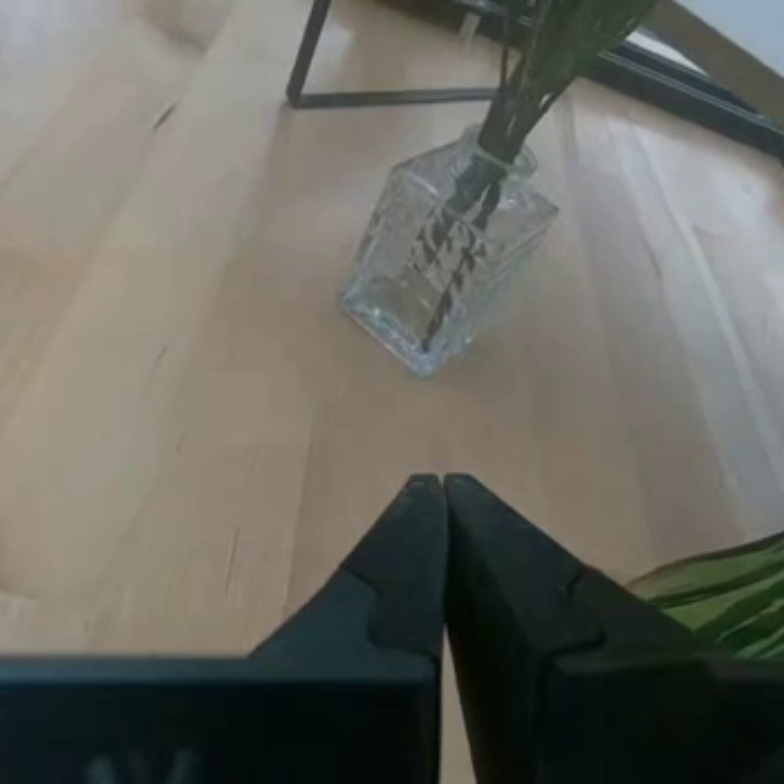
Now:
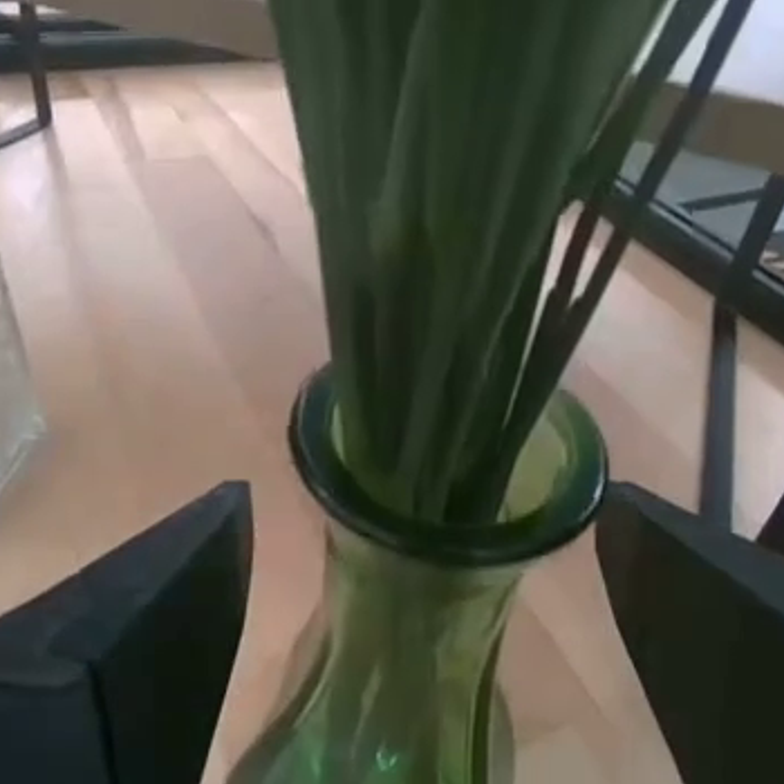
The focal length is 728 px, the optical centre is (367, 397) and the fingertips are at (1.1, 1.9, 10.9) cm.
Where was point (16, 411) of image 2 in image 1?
[483, 313]
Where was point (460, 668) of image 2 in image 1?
out of view
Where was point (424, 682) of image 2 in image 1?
out of view
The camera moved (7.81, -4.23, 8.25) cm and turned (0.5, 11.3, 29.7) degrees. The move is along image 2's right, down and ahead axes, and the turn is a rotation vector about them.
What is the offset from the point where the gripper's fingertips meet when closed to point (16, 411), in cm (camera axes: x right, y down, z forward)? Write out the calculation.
Match in image 1: (483, 313)
Lens distortion: small
Corrected for the turn = (483, 313) rotated by (-0.5, -11.3, -29.7) degrees = (290, 310)
Disparity in x = 290 - 16 = 274 px
Pixels from centre = 290 - 367 = -77 px
Depth = (focal length * move right - pixels from centre * move ahead) / disparity = (728 * 7.81 - (-77) * 8.25) / 274 = (5685.68 - (-635.25)) / 274 = 6320.93 / 274 = 23.1 cm
Right of the camera = (x - centre x) * depth / focal length = (16 - 367) * 23.1 / 728 = -11.1 cm
Down from the camera = (y - centre y) * depth / focal length = (411 - 397) * 23.1 / 728 = 0.4 cm
Offset = (right, down, depth) - fingertips = (-11.1, 0.4, 23.1) - (1.1, 1.9, 10.9) = (-12.2, -1.5, 12.2) cm
Between the fingers? no
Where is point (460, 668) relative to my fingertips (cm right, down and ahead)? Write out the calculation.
Match in image 1: out of view, so can't triangulate
Depth by eye ~ 10.1 cm
Right of the camera = (x - centre x) * depth / focal length = (460 - 367) * 10.1 / 728 = 1.3 cm
Down from the camera = (y - centre y) * depth / focal length = (668 - 397) * 10.1 / 728 = 3.8 cm
Offset = (right, down, depth) - fingertips = (1.3, 3.8, 10.1) - (1.1, 1.9, 10.9) = (0.2, 1.9, -0.8) cm
Between the fingers? maybe
